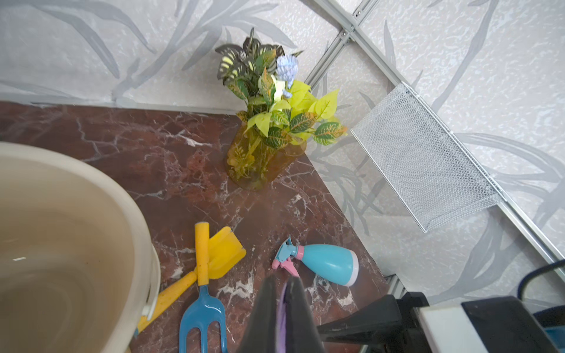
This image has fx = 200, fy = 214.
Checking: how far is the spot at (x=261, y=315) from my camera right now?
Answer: Somewhere near 2.7 in.
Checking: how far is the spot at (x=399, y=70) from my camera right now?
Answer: Somewhere near 24.1 in.
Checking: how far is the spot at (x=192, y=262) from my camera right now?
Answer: Somewhere near 14.5 in.
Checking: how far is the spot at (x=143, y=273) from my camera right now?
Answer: Somewhere near 6.8 in.
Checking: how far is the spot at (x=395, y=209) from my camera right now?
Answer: Somewhere near 26.9 in.
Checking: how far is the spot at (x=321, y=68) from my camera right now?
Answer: Somewhere near 29.6 in.
